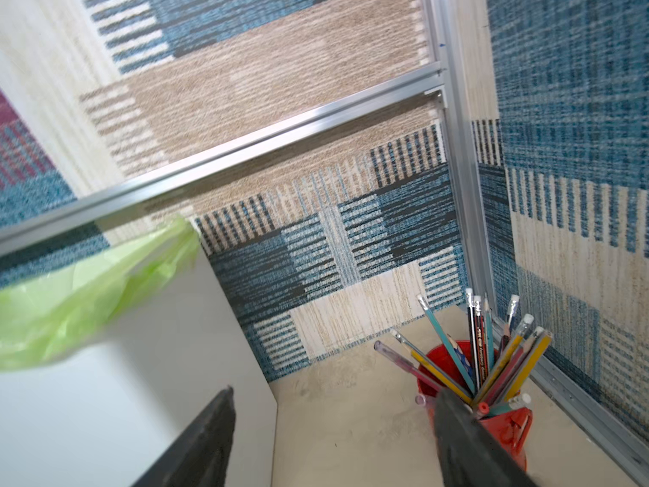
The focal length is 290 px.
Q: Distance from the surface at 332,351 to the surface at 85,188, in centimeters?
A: I'd say 45.9 cm.
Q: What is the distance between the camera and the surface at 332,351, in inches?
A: The depth is 21.4 in.
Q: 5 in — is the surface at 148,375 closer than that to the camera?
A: No.
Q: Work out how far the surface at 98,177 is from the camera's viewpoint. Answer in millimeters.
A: About 422 mm.
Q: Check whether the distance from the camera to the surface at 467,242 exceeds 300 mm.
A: Yes.
